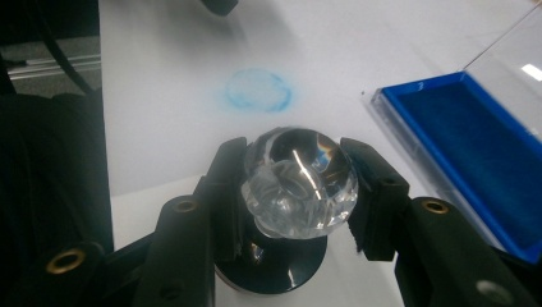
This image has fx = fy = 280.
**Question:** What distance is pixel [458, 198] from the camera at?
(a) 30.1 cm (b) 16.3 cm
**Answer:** (b)

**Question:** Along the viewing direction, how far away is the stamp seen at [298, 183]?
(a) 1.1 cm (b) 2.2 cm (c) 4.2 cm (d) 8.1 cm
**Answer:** (d)

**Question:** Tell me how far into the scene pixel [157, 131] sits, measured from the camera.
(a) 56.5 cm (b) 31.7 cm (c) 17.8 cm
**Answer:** (c)

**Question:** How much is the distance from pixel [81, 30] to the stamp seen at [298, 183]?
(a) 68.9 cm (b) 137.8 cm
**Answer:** (b)

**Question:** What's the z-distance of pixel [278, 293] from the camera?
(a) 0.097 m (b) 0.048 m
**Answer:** (a)

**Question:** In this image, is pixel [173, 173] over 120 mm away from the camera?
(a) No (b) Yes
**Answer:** (b)

